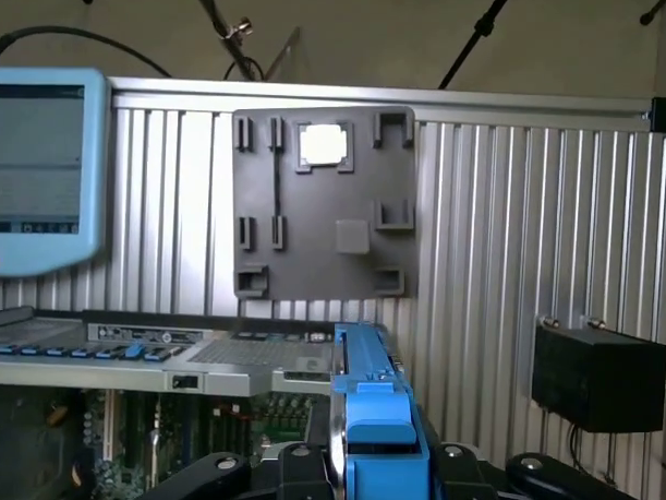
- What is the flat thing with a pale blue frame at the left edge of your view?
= It looks like a screen or monitor in a light-blue casing.
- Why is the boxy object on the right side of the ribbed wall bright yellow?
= It isn't yellow; it's black.
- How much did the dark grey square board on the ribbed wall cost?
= I can't tell what the dark grey board cost just from looking at it.
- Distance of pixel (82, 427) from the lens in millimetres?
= 477
